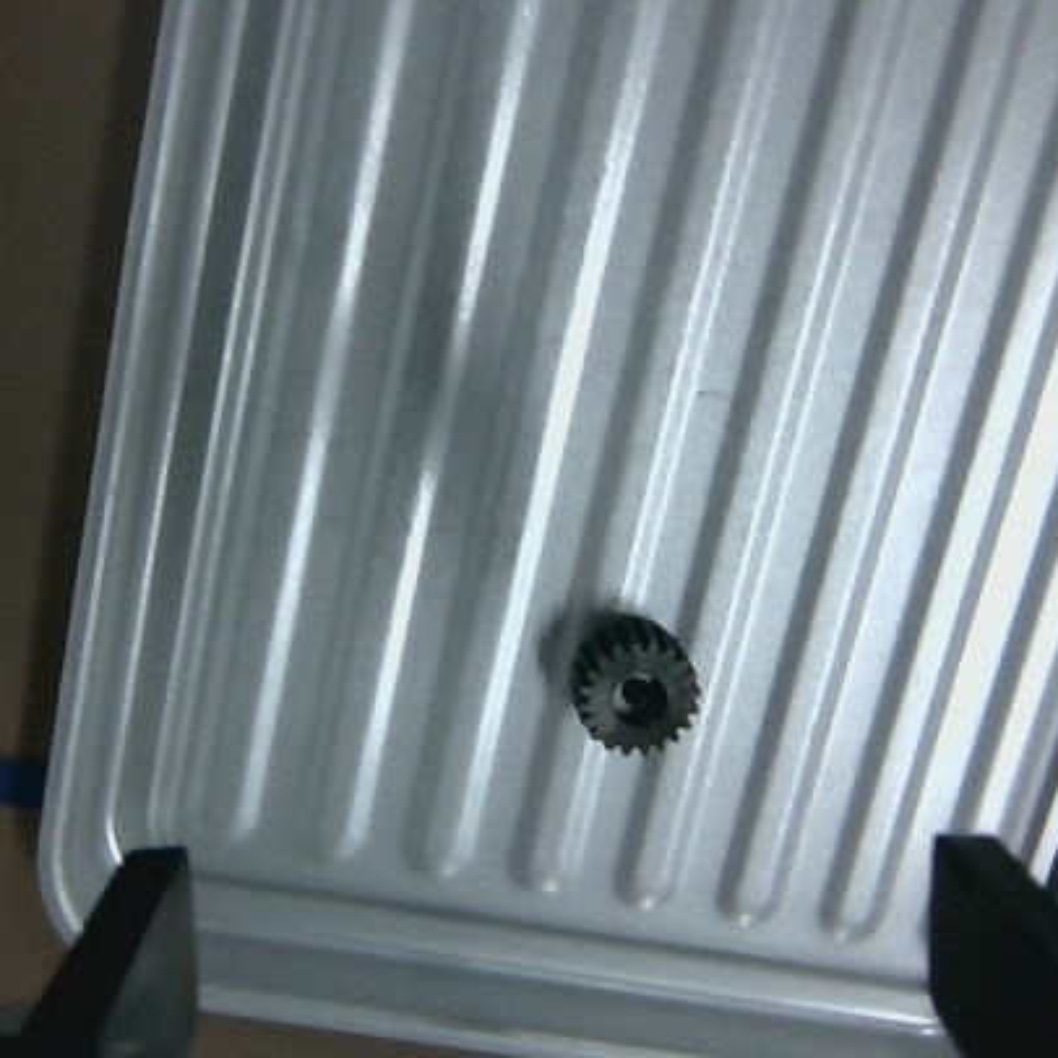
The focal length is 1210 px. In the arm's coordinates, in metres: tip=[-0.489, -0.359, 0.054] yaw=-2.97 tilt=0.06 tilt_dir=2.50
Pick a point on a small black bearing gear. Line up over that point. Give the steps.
Small black bearing gear: pixel (634, 678)
Going straight down, the gripper lands at: (515, 699)
Offset right in the image ≈ 0.020 m
Offset up in the image ≈ 0.007 m
Image right, in the arm's axes = (cos(yaw), sin(yaw)) = (cos(-2.97), sin(-2.97)) = (-0.985, -0.171)
Image up, in the arm's axes = (-sin(yaw), cos(yaw)) = (0.171, -0.985)
Move = offset right * image right + offset up * image up = 0.020 * (-0.985, -0.171) + 0.007 * (0.171, -0.985) = (-0.019, -0.010) m
Goal = tip + move = (-0.489, -0.359) + (-0.019, -0.010) = (-0.508, -0.369) m
Length of the move = sqrt((-0.019)^2 + (-0.010)^2) = 0.021 m
Already lined up (within 0.02 m)? 0.021 >= 0.02, so no
